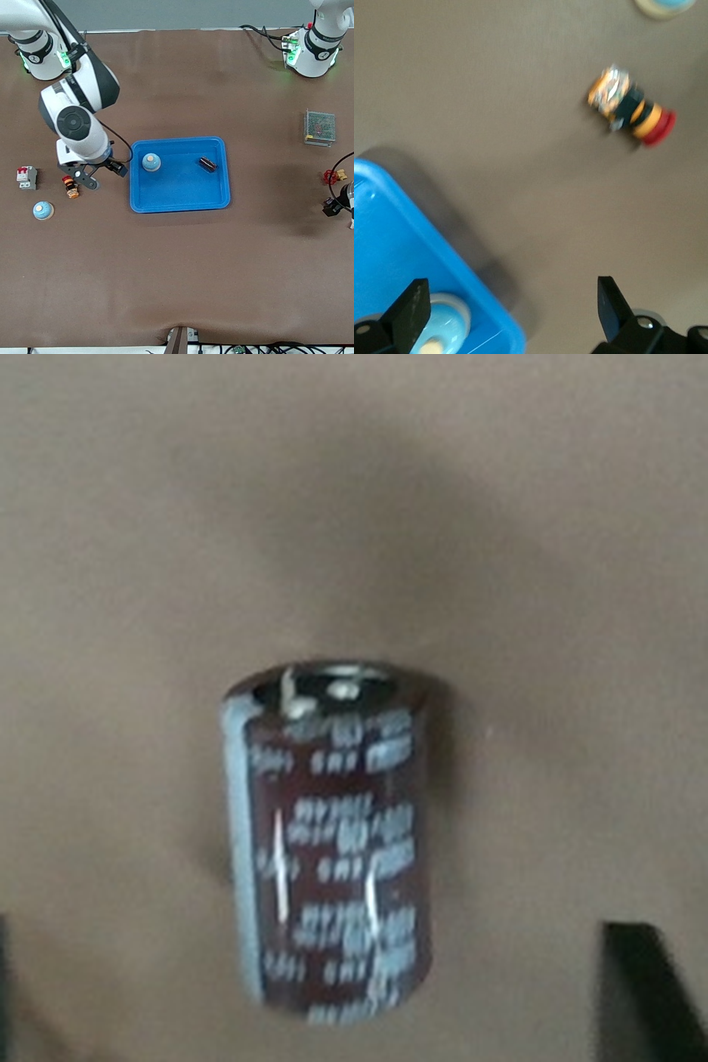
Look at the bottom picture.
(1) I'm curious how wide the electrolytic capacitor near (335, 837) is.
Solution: Just about 0.028 meters.
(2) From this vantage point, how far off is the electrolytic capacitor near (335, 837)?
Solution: Estimated at 0.168 meters.
